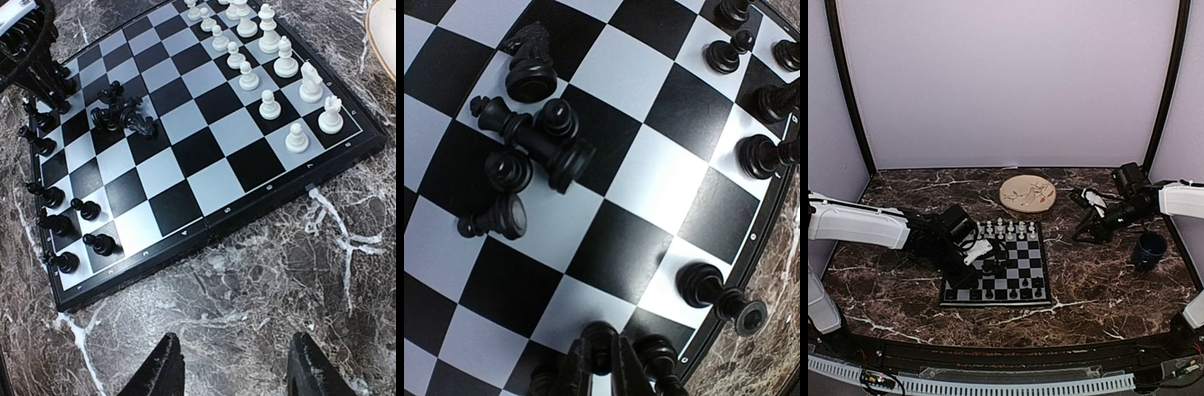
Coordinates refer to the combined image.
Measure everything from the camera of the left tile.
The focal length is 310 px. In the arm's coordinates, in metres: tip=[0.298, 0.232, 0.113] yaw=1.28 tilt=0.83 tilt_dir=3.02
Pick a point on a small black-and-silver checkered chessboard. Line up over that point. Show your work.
Small black-and-silver checkered chessboard: pixel (197, 146)
Where the gripper would land: (263, 327)
Error right in the image ≈ -0.045 m
Error up in the image ≈ 0.129 m
Image right, in the arm's axes = (cos(yaw), sin(yaw)) = (cos(1.28), sin(1.28)) = (0.287, 0.958)
Image up, in the arm's axes = (-sin(yaw), cos(yaw)) = (-0.958, 0.287)
Move = error right × image right + error up × image up = -0.045 × (0.287, 0.958) + 0.129 × (-0.958, 0.287) = (-0.136, -0.006) m
New position = tip + move = (0.298, 0.232) + (-0.136, -0.006) = (0.162, 0.226) m
Length of the move = √((-0.136)² + (-0.006)²) = 0.136 m
Already lined up (within 0.02 m)? 0.136 ≥ 0.02, so no
